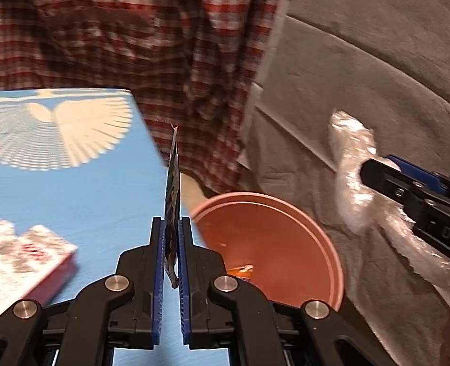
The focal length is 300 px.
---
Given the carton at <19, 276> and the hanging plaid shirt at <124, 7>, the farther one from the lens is the hanging plaid shirt.
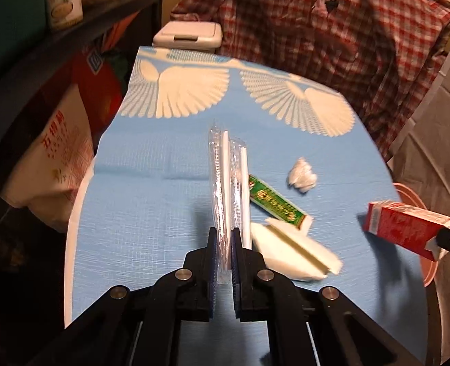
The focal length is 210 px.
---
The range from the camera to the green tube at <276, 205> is 23.4 cm.
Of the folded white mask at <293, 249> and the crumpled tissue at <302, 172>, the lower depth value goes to the folded white mask.
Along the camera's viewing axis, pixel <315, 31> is 49.4 cm out.
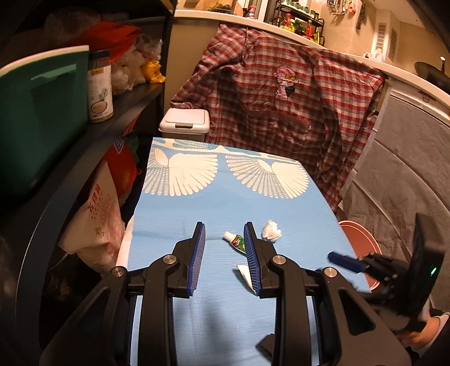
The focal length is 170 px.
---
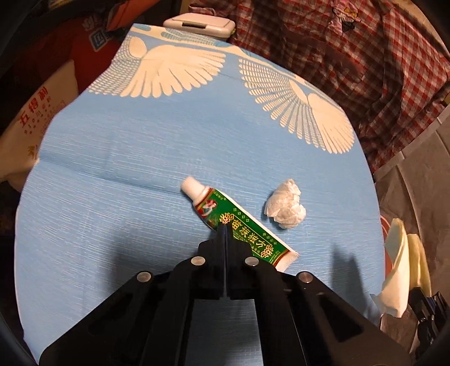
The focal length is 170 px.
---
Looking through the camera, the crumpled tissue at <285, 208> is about 12.9 cm away.
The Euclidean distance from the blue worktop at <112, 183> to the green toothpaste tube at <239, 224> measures 10.7 cm.
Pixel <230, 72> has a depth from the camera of 22.9 cm.
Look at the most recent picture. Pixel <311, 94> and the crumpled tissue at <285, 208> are 27.2 cm apart.
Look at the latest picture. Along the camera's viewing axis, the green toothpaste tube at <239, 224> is 12.3 cm out.
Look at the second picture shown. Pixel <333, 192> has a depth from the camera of 26.1 cm.
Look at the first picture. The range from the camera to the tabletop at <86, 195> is 31.4 cm.
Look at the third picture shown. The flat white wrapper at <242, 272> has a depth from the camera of 23.4 cm.
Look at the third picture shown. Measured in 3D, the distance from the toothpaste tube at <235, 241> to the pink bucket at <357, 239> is 47.9 cm.
